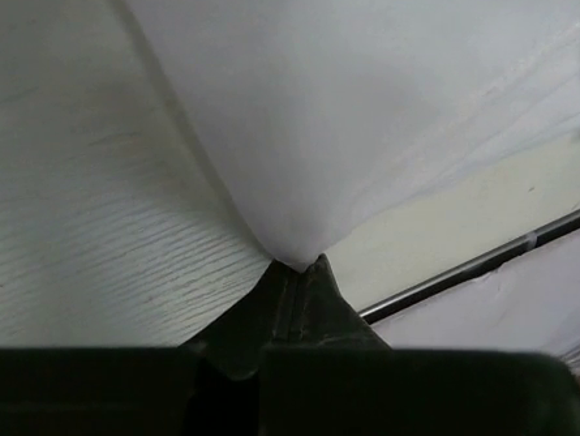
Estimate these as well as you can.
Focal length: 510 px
- Is pixel (280, 8) nearer to the camera than pixel (111, 264), or the other way round?
- Pixel (280, 8).
- Compute the depth of pixel (553, 152) in camera coordinates.
- Roughly 16.8 cm.
- How far off is pixel (330, 167) from whoever took this picture?
- Roughly 12.6 cm.
- If I'm looking through this camera, how far away is pixel (340, 266)?
- Roughly 16.7 cm.
- What distance separates pixel (394, 67) from the camera?
- Roughly 10.8 cm.
- i need the depth for pixel (235, 63)
- Roughly 9.3 cm.
